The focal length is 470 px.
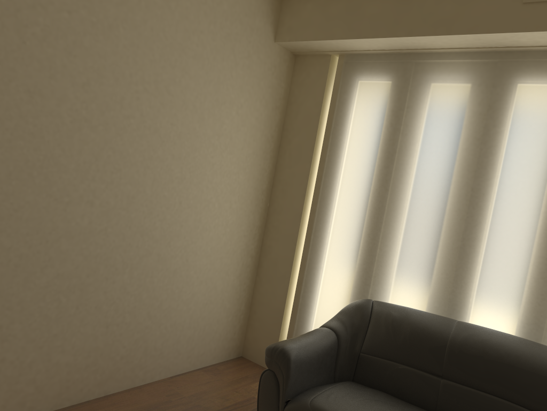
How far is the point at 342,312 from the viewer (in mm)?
3187

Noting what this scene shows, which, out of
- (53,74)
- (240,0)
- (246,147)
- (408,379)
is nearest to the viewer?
(53,74)

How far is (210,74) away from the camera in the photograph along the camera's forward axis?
3.25 metres

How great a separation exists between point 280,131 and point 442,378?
7.36ft

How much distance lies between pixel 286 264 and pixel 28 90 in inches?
89.8

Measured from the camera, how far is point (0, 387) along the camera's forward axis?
2483 millimetres

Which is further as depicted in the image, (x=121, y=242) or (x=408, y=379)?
(x=121, y=242)

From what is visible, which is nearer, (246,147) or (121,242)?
(121,242)

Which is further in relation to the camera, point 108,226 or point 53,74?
point 108,226

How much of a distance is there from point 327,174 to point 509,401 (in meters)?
1.93

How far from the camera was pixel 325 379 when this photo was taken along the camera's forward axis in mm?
2852

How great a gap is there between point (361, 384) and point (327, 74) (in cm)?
230

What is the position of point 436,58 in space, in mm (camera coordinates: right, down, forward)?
(1109, -997, 3220)

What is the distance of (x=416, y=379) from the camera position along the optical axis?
2.71 meters

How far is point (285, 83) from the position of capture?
3910mm

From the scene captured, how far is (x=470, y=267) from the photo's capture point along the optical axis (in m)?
3.00

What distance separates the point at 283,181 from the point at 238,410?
1775 mm

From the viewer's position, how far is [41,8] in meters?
2.31

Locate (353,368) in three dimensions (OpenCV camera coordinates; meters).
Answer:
(0.50, 1.02, 2.96)

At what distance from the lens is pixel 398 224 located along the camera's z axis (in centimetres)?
330

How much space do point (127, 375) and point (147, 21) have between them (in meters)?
2.25

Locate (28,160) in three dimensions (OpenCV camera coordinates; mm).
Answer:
(-1236, -225, 2391)

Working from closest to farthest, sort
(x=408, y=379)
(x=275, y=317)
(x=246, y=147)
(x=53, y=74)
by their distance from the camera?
1. (x=53, y=74)
2. (x=408, y=379)
3. (x=246, y=147)
4. (x=275, y=317)
